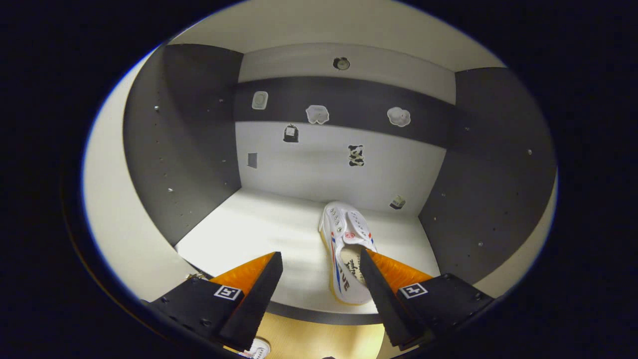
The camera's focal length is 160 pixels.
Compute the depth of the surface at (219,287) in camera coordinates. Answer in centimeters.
6 centimeters

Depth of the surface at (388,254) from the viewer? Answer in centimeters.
25 centimeters

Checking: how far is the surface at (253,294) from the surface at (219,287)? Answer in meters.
0.02 meters

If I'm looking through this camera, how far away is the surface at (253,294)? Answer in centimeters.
7 centimeters

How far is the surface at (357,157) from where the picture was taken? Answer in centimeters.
32 centimeters

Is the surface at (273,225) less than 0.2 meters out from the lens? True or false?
false

